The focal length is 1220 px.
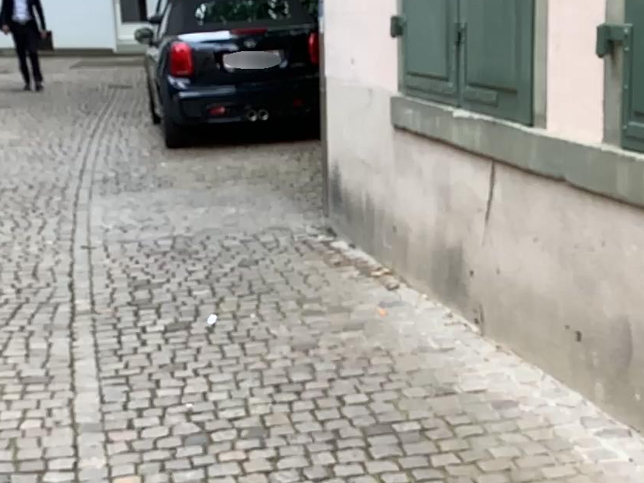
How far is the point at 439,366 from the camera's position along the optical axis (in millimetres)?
4557

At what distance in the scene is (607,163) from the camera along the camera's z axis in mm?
3870

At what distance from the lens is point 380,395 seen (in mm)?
4271

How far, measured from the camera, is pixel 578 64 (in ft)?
13.3

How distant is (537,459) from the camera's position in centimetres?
365
